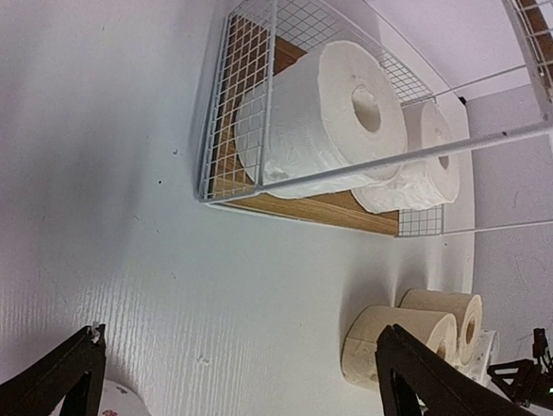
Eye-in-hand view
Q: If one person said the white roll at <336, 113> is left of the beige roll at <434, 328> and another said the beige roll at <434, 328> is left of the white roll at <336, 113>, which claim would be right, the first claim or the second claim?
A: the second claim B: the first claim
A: B
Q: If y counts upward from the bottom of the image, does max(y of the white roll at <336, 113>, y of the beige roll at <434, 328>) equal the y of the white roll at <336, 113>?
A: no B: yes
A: B
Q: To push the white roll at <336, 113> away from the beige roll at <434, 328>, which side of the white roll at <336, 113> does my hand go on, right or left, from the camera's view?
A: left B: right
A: B
